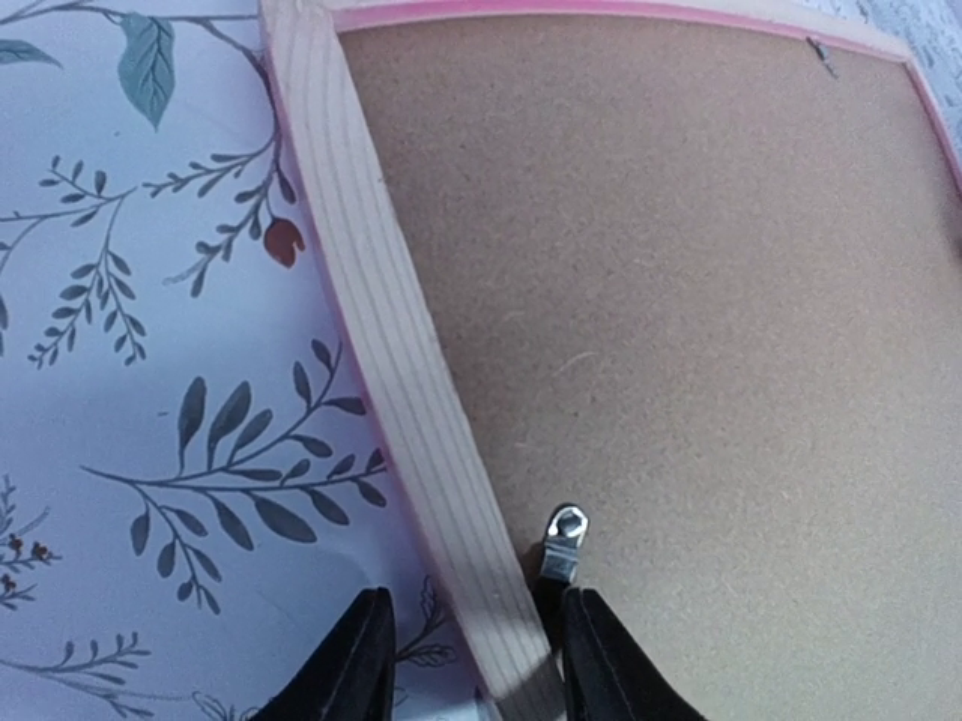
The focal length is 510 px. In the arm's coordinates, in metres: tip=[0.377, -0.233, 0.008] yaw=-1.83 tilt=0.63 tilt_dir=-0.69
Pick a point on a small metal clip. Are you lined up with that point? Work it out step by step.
Small metal clip: pixel (565, 529)
Where the gripper would land if lowered vertically: (475, 609)
Error right in the image ≈ 0.022 m
Error up in the image ≈ 0.014 m
Image right, in the arm's axes = (cos(yaw), sin(yaw)) = (cos(-1.83), sin(-1.83)) = (-0.256, -0.967)
Image up, in the arm's axes = (-sin(yaw), cos(yaw)) = (0.967, -0.256)
Move = error right × image right + error up × image up = 0.022 × (-0.256, -0.967) + 0.014 × (0.967, -0.256) = (0.008, -0.025) m
New position = tip + move = (0.377, -0.233) + (0.008, -0.025) = (0.385, -0.258) m
Length of the move = √(0.008² + (-0.025)²) = 0.026 m
Lined up (within 0.02 m)? 0.026 ≥ 0.02, so no
